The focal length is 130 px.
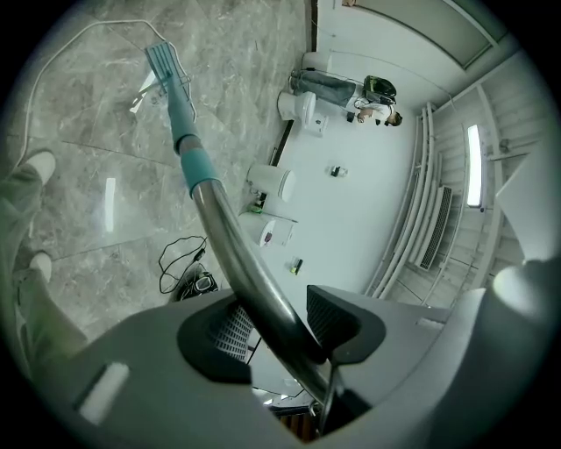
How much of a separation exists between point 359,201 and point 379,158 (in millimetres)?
890

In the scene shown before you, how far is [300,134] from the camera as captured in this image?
82.03 inches

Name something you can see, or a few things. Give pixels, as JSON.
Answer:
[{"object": "steel pole", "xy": [230, 234]}, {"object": "teal collar", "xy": [197, 163]}]

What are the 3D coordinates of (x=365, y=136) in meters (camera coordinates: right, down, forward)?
(1.529, -1.572, 1.884)

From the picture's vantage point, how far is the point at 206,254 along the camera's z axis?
3.919 ft

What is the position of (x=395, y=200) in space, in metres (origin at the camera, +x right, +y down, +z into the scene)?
(2.066, -0.415, 1.904)

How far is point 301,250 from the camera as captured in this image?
2279 mm

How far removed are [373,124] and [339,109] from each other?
0.702 metres

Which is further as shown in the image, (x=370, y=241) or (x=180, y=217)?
(x=370, y=241)

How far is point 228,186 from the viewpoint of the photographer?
3.900 ft

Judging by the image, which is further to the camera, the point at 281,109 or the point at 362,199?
the point at 362,199

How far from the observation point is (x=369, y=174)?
76.84 inches

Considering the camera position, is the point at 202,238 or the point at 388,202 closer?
the point at 202,238

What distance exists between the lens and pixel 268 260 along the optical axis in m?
2.390

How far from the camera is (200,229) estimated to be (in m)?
1.001

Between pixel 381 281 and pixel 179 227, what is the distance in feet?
9.295

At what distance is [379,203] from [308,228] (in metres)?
1.356

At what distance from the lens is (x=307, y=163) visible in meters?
2.119
